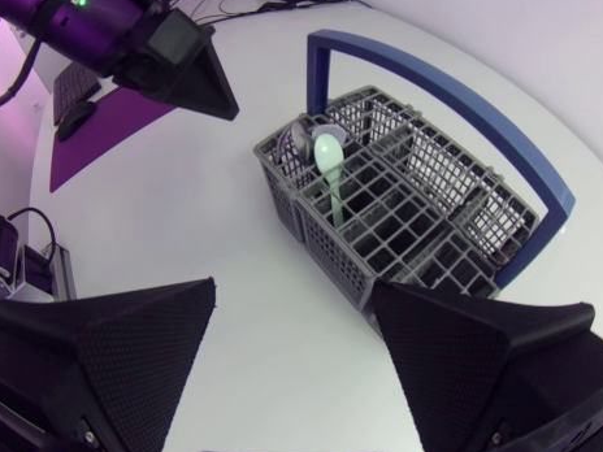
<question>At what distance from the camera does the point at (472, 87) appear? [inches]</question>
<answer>17.8 inches</answer>
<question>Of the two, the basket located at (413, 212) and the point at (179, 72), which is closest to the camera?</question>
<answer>the point at (179, 72)</answer>
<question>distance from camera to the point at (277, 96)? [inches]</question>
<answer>18.5 inches</answer>
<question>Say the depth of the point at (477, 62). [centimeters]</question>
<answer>49.8 centimeters</answer>
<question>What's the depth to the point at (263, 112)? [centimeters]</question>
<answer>45.1 centimeters</answer>
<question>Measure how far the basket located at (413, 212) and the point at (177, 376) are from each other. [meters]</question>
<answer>0.189 meters</answer>
